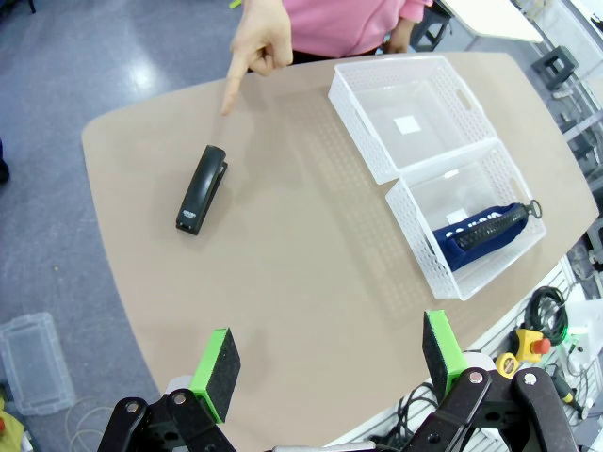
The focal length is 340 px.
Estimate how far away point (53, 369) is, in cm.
102.4
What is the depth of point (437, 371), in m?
0.105
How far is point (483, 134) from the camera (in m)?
0.614
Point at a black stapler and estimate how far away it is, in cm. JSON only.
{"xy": [212, 167], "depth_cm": 43.8}
